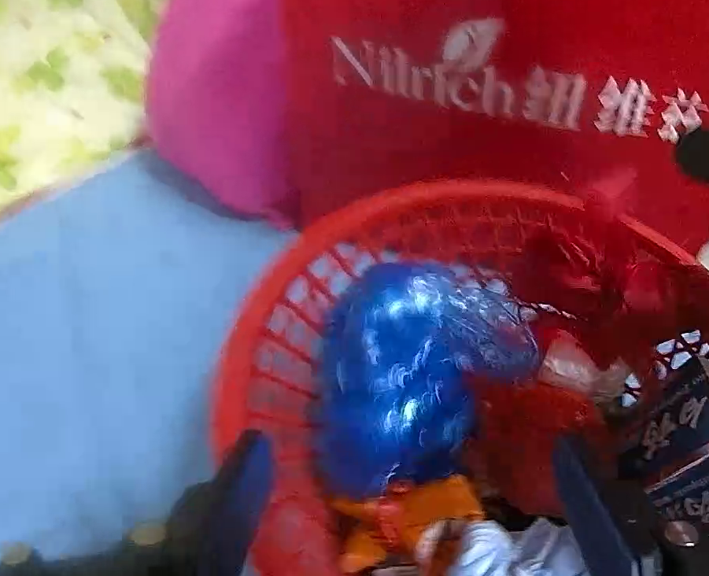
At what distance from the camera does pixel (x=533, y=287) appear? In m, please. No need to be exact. It's roughly 0.23 metres from the lens.
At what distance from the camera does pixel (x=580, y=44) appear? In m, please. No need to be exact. It's roughly 0.23 metres from the lens.
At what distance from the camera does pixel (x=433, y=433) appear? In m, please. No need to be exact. It's roughly 0.19 metres from the lens.
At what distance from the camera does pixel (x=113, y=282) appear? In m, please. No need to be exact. It's roughly 0.42 metres from the lens.
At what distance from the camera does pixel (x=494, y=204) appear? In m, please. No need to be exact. It's roughly 0.24 metres from the lens.
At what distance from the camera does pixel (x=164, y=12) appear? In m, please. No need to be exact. It's roughly 0.52 metres from the lens.
